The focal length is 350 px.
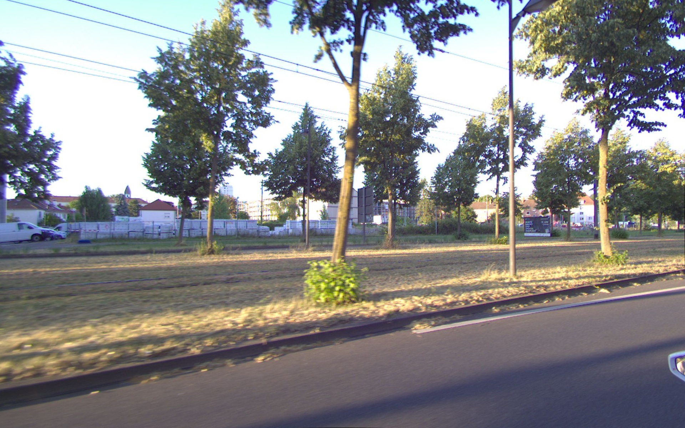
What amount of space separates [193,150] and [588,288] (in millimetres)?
23929

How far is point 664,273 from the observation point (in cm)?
938

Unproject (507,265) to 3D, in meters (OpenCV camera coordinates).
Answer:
(4.57, 1.33, 9.89)

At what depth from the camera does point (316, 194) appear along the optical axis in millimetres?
29829

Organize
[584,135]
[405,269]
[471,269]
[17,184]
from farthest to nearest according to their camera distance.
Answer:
[584,135] → [17,184] → [405,269] → [471,269]

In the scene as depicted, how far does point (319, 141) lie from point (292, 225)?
50.1 feet

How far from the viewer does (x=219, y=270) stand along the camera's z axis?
9430 millimetres

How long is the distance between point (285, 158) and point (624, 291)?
25020 millimetres

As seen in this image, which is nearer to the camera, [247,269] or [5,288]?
[5,288]

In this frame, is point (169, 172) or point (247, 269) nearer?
point (247, 269)

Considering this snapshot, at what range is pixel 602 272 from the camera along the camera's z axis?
332 inches

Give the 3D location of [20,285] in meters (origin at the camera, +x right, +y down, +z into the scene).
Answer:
(-6.76, 1.37, 7.30)

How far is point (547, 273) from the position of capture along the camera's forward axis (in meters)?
8.03

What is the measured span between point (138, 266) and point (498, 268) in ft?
33.0

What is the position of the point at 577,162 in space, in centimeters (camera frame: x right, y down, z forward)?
(1960, -439, 2967)

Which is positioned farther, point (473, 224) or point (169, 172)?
point (473, 224)

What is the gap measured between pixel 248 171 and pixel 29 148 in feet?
47.9

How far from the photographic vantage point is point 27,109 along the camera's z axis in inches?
856

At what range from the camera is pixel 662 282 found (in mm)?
8106

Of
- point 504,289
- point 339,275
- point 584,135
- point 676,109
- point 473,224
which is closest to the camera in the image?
point 339,275

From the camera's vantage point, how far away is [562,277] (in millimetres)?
7740

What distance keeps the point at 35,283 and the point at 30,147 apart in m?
18.8

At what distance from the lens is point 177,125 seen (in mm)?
15577
